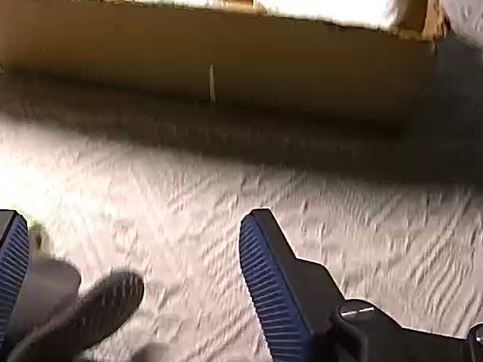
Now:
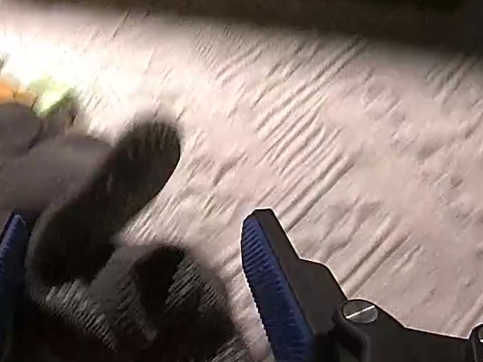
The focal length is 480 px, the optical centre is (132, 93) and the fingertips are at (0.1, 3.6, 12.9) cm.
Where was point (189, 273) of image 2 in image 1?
out of view
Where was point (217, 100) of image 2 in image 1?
[168, 228]
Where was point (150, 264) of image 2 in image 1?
out of view
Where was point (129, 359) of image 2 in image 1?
out of view
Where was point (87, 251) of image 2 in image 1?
out of view
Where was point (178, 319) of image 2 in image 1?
out of view
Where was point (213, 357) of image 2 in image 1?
out of view
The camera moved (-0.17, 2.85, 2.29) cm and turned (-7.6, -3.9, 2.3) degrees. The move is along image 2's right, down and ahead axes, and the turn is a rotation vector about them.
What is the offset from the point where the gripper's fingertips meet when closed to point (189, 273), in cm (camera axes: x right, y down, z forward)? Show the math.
Match in image 1: out of view, so can't triangulate
Depth by eye ≈ 11.6 cm
Right of the camera ≈ 1.4 cm
Down from the camera ≈ 4.6 cm
Offset = (right, down, depth) - fingertips = (1.4, 4.6, 11.6) - (0.1, 3.6, 12.9) = (1.3, 1.0, -1.3) cm
Would closing now pinch that exact spot? yes
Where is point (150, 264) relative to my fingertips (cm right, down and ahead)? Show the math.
Match in image 1: out of view, so can't triangulate
Depth by eye ≈ 11.5 cm
Right of the camera ≈ 0.4 cm
Down from the camera ≈ 4.3 cm
Offset = (right, down, depth) - fingertips = (0.4, 4.3, 11.5) - (0.1, 3.6, 12.9) = (0.3, 0.7, -1.4) cm
Would closing now pinch that exact spot? yes
